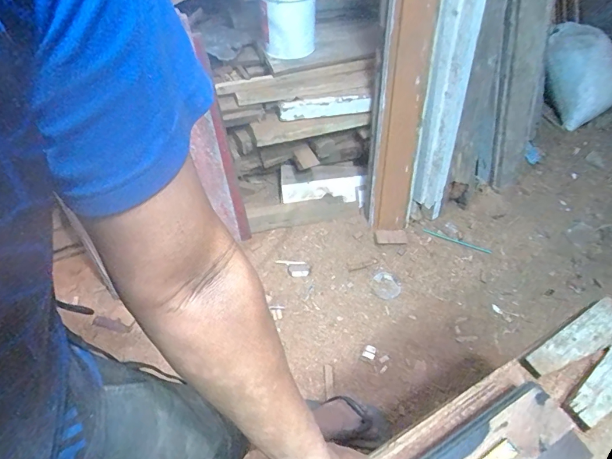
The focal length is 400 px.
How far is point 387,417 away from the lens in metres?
1.15

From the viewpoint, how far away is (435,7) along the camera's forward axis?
1117 millimetres

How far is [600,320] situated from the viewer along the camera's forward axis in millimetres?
655

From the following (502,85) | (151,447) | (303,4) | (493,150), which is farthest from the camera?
(493,150)

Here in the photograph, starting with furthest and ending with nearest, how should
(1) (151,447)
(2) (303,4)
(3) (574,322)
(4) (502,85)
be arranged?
(4) (502,85), (2) (303,4), (3) (574,322), (1) (151,447)

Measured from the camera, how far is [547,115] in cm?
223.1

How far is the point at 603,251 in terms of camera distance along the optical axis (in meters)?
1.52

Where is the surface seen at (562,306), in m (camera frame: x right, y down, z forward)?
(0.886, 0.264, 1.387)

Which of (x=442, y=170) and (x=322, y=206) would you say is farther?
(x=322, y=206)

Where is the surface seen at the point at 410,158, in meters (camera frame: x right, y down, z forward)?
(0.364, -0.249, 1.399)

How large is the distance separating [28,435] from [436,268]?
1324mm

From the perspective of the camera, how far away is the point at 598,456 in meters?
0.56

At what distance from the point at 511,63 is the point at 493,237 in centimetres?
63.3

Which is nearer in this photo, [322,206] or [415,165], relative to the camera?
[415,165]

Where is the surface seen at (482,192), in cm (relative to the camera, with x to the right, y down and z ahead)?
(71.9, -15.2, 162.9)

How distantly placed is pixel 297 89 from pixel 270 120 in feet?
0.43

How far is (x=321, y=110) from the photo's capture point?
4.336ft

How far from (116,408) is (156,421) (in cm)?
5.9

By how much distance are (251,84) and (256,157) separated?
0.24 metres

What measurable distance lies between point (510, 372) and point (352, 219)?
99.6 cm

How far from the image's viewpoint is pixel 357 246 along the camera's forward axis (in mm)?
1499

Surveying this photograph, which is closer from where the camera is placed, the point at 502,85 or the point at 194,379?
the point at 194,379

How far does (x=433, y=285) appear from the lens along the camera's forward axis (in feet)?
4.56
